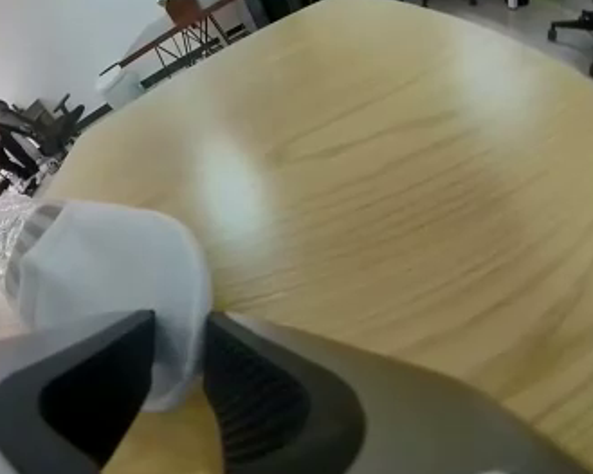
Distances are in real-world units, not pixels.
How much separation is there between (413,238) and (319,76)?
0.194 meters

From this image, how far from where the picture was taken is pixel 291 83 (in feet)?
0.864

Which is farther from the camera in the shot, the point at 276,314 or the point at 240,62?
the point at 240,62

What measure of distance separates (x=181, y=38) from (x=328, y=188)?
3.412 metres

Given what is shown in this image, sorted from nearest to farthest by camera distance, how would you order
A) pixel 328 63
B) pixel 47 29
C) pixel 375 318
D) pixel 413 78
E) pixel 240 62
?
pixel 375 318 < pixel 413 78 < pixel 328 63 < pixel 240 62 < pixel 47 29

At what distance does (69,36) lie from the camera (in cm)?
175.1

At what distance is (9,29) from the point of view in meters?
1.313

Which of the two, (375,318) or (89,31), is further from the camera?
(89,31)

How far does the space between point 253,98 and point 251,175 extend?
0.122m

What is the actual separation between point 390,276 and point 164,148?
255 mm

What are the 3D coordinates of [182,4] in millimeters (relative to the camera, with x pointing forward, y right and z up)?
(944, -457, 1127)

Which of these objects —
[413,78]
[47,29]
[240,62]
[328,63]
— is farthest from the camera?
[47,29]

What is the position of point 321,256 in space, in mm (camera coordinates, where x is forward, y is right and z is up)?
(156, 14, -11)

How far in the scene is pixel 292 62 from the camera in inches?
11.46

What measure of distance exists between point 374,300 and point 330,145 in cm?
11.3

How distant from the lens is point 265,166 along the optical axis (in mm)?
206

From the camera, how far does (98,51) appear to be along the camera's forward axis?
6.655 ft

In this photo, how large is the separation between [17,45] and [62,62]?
0.662 metres

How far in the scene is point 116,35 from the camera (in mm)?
1991

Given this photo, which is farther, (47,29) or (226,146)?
(47,29)

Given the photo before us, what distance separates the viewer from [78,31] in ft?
5.776

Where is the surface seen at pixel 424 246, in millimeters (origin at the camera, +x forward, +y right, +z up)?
(145, 64, -6)

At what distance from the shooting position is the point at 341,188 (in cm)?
17.6
